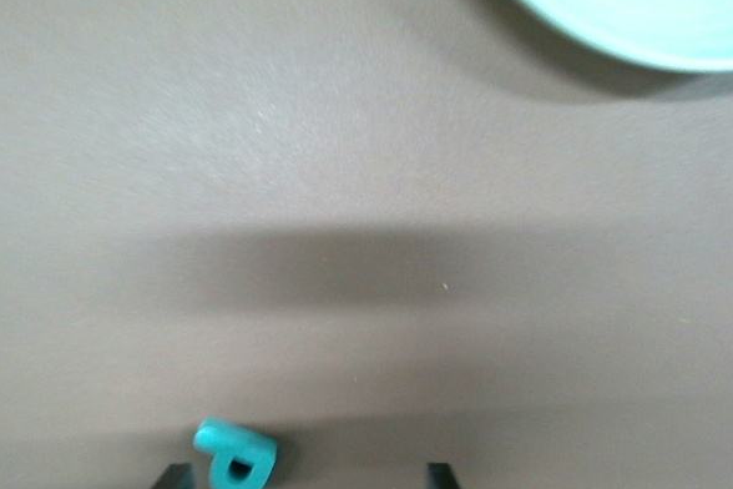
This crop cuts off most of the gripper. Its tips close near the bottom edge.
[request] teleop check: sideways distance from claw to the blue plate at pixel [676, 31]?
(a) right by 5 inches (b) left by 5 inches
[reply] (a) right by 5 inches
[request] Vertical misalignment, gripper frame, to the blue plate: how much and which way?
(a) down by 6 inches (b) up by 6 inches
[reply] (b) up by 6 inches
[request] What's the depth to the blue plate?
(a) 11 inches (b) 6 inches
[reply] (b) 6 inches
